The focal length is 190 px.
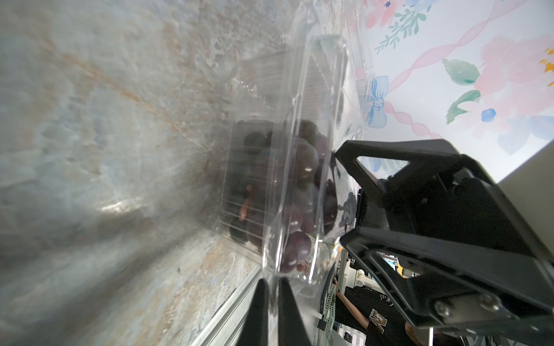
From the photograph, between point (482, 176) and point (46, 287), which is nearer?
point (46, 287)

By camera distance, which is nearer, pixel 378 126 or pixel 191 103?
pixel 191 103

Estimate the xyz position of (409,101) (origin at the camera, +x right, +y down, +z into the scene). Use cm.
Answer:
(39.5, -20.5, 56.0)

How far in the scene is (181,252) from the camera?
0.107 metres

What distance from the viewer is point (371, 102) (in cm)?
60.6

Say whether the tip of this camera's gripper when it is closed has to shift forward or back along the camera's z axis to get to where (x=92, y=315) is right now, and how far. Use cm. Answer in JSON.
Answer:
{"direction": "back", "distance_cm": 2.1}

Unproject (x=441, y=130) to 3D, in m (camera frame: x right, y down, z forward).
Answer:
(0.473, -0.121, 0.544)

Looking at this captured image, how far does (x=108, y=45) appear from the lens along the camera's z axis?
6.7 cm

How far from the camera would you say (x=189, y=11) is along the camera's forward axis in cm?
9.0

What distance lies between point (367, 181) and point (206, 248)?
114mm

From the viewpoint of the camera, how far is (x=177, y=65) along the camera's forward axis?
89mm

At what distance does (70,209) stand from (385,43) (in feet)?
2.369

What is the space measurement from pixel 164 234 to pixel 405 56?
701 millimetres

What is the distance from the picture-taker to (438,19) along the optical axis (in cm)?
49.1

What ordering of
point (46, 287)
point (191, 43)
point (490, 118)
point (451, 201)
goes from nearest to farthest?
point (46, 287) → point (191, 43) → point (451, 201) → point (490, 118)

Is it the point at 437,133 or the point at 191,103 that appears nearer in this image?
the point at 191,103

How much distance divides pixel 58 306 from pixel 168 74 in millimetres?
90

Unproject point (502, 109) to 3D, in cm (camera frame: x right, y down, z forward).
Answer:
(56.7, -15.5, 47.8)

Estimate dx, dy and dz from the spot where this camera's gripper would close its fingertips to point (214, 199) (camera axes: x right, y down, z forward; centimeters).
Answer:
(-3.7, -3.6, 2.9)

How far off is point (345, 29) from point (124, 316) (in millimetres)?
466

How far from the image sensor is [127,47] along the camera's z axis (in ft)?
0.235

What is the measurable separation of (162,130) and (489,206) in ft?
0.576

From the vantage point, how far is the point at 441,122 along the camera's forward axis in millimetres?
538

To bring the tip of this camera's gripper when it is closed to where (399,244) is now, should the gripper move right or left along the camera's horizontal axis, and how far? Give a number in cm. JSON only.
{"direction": "right", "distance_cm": 5.9}

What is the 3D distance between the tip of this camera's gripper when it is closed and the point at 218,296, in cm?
7.0

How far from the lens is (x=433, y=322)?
3.90 inches

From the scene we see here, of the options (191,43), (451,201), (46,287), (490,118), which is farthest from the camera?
(490,118)
